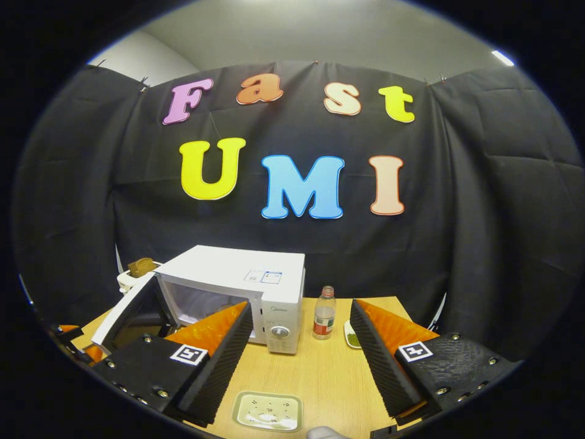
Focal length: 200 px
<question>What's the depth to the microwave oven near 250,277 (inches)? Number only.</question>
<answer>18.3</answer>
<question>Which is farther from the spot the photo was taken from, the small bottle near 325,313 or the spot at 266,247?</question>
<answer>spot at 266,247</answer>
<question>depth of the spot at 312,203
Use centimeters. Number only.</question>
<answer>80.8</answer>
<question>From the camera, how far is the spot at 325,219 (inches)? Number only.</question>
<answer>31.8</answer>
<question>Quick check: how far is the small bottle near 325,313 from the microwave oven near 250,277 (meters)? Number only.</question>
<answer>0.227</answer>
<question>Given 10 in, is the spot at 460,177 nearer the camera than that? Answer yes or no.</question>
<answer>No</answer>
